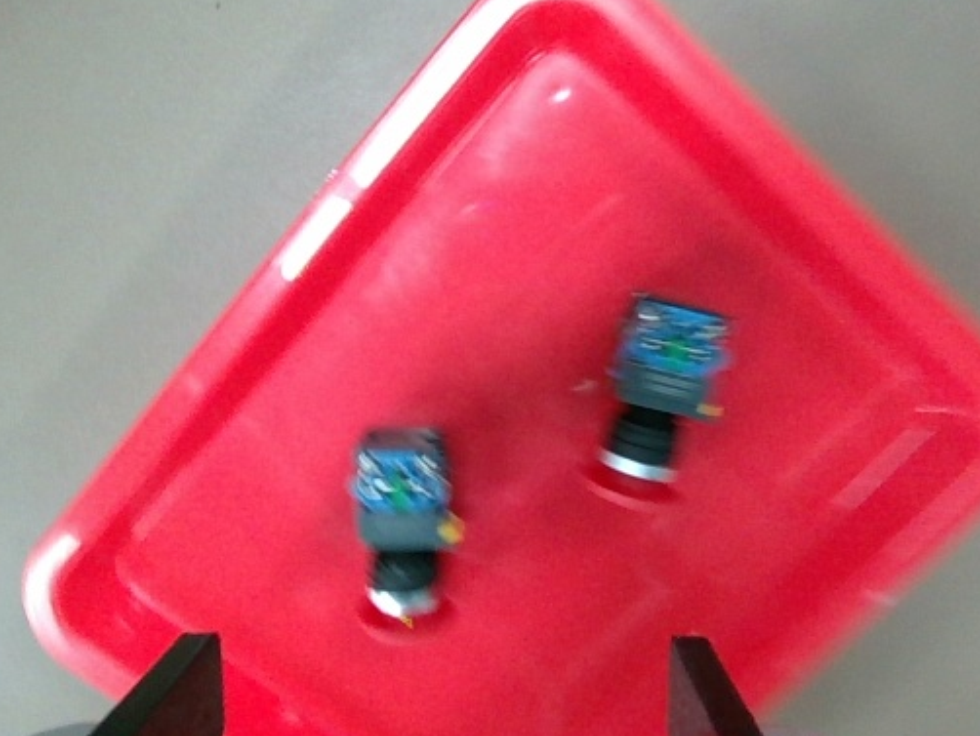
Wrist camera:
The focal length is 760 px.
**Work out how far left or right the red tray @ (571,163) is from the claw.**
right 1.5 in

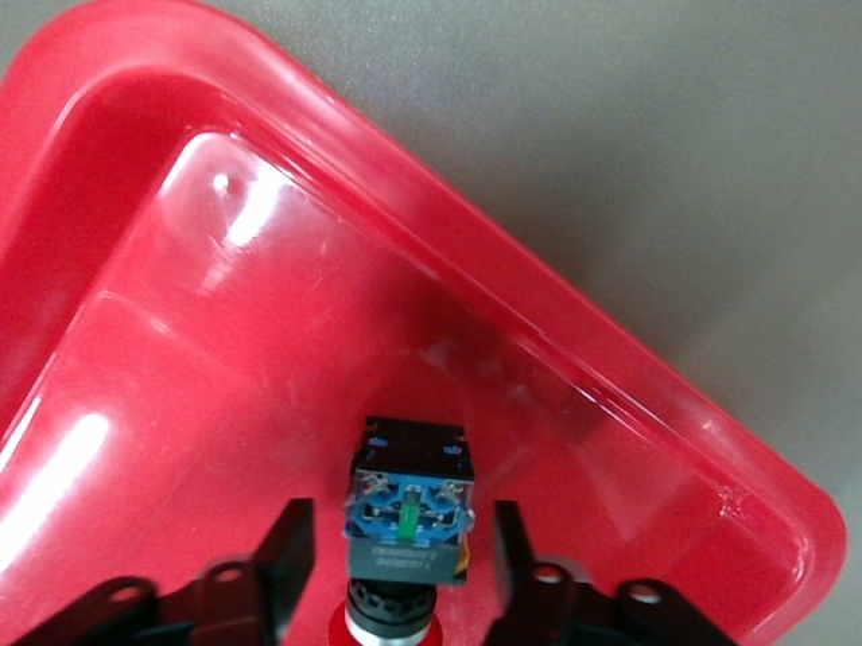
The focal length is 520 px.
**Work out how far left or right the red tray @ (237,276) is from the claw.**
left 1.8 in

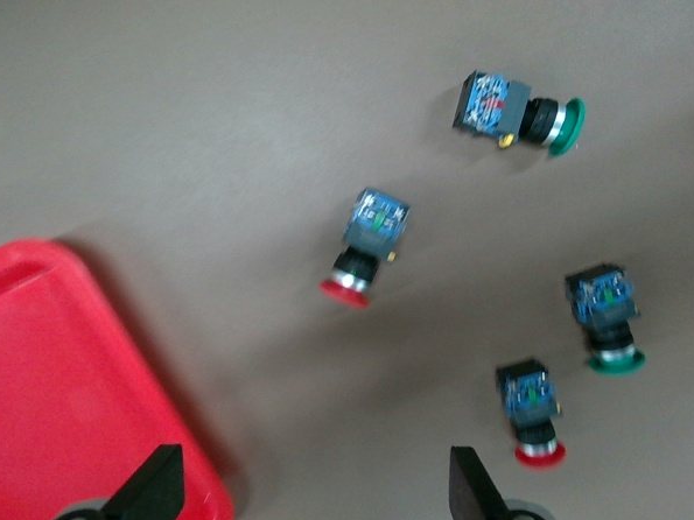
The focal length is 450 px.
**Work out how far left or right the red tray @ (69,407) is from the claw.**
left 8.0 in

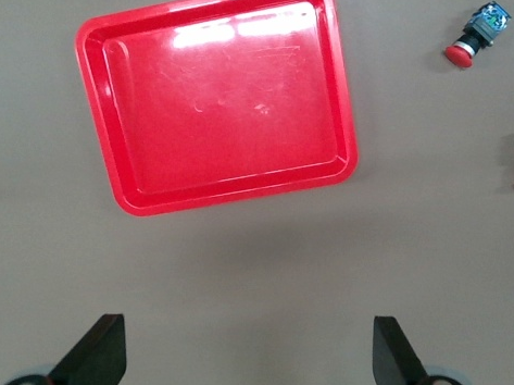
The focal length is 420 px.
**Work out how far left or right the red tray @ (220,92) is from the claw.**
left 2.6 in

